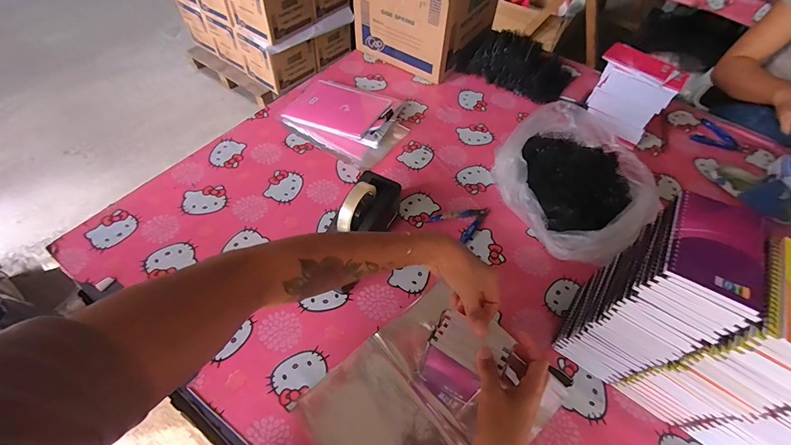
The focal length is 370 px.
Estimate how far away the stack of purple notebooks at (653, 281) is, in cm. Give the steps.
Edges: (595, 376), (761, 218)
Real span ≈ 30.6 cm
Span in the image = √((761 - 595)² + (376 - 218)²) = 229 px
Distance from the camera = focal length · real span / span in the image = 370 · 30.6 / 229 = 49.4 cm
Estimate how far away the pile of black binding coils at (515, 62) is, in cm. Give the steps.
Edges: (466, 45), (568, 85)
Real span ≈ 28.9 cm
Span in the image = √((568 - 466)² + (85 - 45)²) = 110 px
Distance from the camera = focal length · real span / span in the image = 370 · 28.9 / 110 = 97.2 cm
